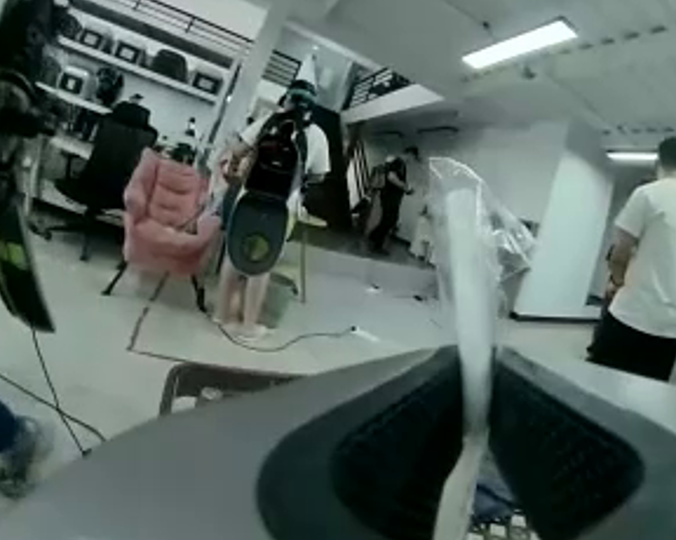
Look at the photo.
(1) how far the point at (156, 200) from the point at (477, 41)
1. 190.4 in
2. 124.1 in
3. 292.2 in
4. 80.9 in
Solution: 2.
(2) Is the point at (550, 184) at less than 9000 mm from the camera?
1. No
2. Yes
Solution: 2.
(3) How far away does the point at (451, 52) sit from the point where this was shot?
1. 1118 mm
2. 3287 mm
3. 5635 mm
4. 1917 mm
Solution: 2.
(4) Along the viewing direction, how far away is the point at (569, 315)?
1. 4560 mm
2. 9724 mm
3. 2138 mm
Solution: 1.
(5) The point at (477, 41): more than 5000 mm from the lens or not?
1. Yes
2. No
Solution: 2.
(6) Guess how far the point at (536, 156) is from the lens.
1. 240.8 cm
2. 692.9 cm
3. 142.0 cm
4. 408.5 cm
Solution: 4.
